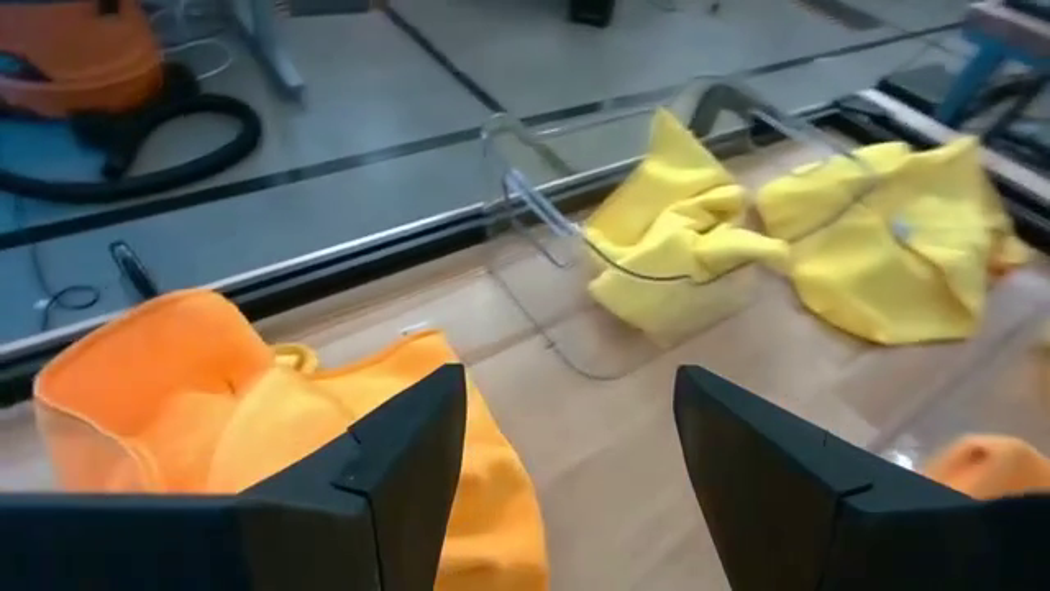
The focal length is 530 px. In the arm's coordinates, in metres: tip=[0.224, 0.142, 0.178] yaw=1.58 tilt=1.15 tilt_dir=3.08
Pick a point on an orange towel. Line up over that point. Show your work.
Orange towel: at (184, 409)
Where the gripper would land: below the picture
Error right in the picture ≈ -0.152 m
Error up in the picture ≈ 0.076 m
Picture right, in the arm's axes = (cos(yaw), sin(yaw)) = (cos(1.58), sin(1.58)) = (-0.009, 1.000)
Picture up, in the arm's axes = (-sin(yaw), cos(yaw)) = (-1.000, -0.009)
Move = error right * picture right + error up * picture up = -0.152 * (-0.009, 1.000) + 0.076 * (-1.000, -0.009) = (-0.075, -0.153) m
Target = tip + move = (0.224, 0.142) + (-0.075, -0.153) = (0.149, -0.011) m
Distance to move = sqrt((-0.075)^2 + (-0.153)^2) = 0.170 m
Lined up before the move (within 0.02 m)? 0.170 >= 0.02, so no
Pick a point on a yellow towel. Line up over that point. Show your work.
Yellow towel: at (661, 230)
Where the gripper would land: below the picture
Error right in the picture ≈ 0.099 m
Error up in the picture ≈ 0.229 m
Picture right, in the arm's axes = (cos(yaw), sin(yaw)) = (cos(1.58), sin(1.58)) = (-0.009, 1.000)
Picture up, in the arm's axes = (-sin(yaw), cos(yaw)) = (-1.000, -0.009)
Move = error right * picture right + error up * picture up = 0.099 * (-0.009, 1.000) + 0.229 * (-1.000, -0.009) = (-0.230, 0.097) m
Target = tip + move = (0.224, 0.142) + (-0.230, 0.097) = (-0.006, 0.239) m
Distance to move = sqrt((-0.230)^2 + 0.097^2) = 0.250 m
Lined up before the move (within 0.02 m)? 0.250 >= 0.02, so no
